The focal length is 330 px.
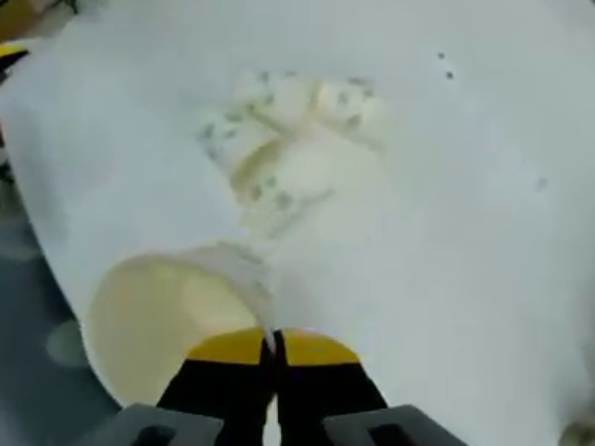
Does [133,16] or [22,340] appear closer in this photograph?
[22,340]

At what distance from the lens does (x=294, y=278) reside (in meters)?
0.360

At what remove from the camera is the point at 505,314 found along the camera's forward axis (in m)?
0.355

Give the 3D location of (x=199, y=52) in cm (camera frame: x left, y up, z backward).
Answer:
(13.1, 22.8, -38.8)

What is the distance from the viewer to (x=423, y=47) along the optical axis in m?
0.391

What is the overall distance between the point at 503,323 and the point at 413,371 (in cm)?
13.5

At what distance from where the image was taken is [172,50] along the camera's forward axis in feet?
1.276

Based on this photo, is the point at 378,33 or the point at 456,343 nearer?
the point at 456,343

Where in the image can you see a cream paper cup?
(169, 315)

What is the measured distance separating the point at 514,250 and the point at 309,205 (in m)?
0.275

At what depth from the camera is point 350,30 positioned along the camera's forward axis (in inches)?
15.45

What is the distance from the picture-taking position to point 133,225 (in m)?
0.364

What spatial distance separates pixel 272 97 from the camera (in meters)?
0.322

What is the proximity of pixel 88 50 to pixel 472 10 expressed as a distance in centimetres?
62.8

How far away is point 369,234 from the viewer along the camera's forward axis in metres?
0.365

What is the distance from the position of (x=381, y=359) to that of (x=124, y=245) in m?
0.331

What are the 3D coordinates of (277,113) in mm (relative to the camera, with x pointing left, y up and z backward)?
(20, 112, -324)
